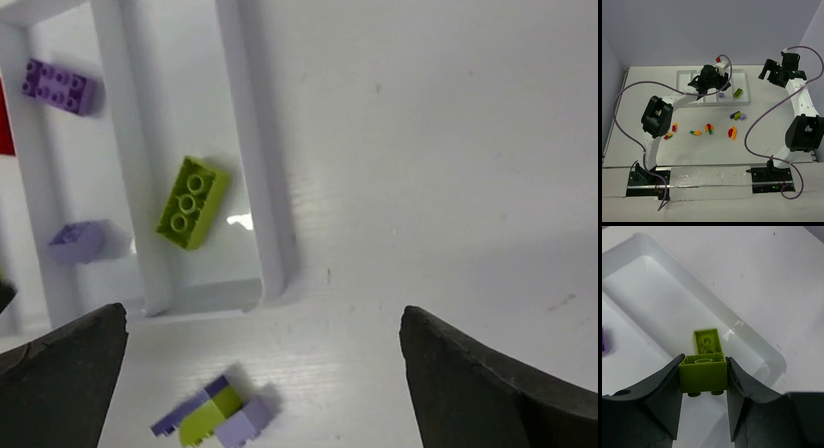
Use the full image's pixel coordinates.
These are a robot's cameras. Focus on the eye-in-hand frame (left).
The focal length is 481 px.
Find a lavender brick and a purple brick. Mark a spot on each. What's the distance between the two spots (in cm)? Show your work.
Lavender brick: at (76, 242), depth ≈ 37.7 cm
Purple brick: at (58, 86), depth ≈ 38.3 cm
Difference in the image plane ≈ 12.7 cm
Depth difference = 38.3 − 37.7 = 0.6 cm
Total distance = √(difference in the image plane² + depth difference²) = √(12.7² + 0.6²) = 12.7 cm
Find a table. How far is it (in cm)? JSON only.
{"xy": [464, 149], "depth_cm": 31.0}
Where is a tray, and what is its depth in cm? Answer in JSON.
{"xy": [250, 149], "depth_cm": 34.1}
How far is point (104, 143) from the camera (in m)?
0.40
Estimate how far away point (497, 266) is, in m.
0.31
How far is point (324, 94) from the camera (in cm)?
33.6
